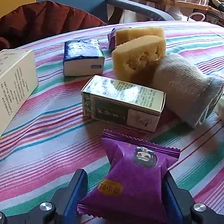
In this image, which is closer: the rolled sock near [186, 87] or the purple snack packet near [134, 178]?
purple snack packet
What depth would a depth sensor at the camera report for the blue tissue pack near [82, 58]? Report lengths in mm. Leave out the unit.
208
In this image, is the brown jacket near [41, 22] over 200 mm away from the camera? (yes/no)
yes
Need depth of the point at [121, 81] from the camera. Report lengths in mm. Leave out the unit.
163
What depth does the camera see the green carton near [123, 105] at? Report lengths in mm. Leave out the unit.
145
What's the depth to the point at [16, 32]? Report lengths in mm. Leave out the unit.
415
